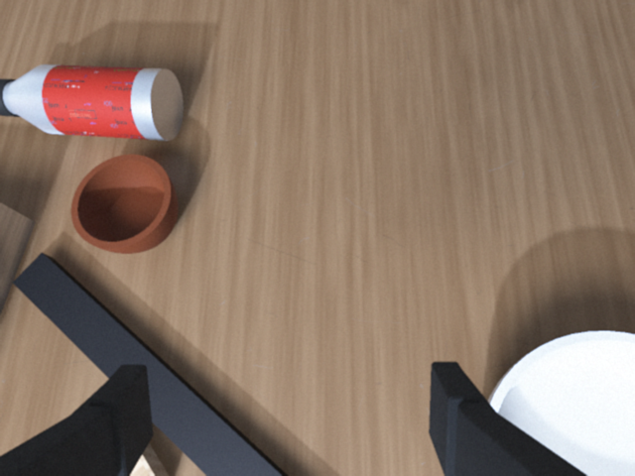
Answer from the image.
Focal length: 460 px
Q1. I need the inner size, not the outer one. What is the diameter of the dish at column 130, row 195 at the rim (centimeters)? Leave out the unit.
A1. 6.5

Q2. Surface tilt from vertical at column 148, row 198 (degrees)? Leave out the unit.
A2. 90

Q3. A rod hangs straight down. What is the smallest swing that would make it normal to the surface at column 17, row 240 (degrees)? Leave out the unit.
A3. 90

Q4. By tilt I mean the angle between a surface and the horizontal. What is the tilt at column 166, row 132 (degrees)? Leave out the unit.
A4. 90

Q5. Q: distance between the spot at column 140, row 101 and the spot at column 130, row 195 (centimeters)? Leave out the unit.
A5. 7.4

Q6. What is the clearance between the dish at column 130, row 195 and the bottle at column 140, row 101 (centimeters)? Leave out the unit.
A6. 2.1

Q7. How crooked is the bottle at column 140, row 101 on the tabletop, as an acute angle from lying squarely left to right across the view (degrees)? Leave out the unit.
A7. 8

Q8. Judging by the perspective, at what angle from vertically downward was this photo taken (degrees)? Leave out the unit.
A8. 22

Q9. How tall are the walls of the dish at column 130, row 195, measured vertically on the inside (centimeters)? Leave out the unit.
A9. 2.9

